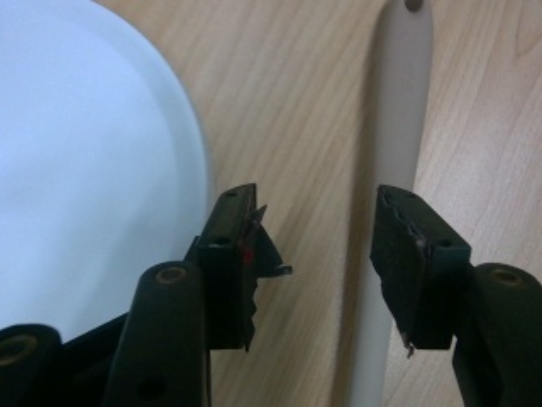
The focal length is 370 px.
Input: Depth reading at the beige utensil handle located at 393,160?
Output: about 15.0 cm
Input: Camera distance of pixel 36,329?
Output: about 6.2 cm
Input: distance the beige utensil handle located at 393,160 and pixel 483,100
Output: about 5.6 cm
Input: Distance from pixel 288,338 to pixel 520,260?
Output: about 10.4 cm
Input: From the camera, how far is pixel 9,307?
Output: about 15.2 cm
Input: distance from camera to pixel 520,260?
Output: about 15.1 cm
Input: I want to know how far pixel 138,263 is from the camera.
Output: about 15.1 cm
